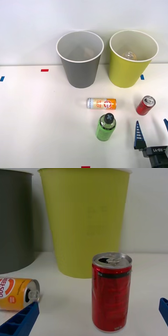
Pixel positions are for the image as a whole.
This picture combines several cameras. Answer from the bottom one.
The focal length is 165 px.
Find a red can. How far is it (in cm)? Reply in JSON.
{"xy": [111, 292], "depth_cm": 20.3}
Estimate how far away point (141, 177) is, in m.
0.45
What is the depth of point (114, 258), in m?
0.22
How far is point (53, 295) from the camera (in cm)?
31.7
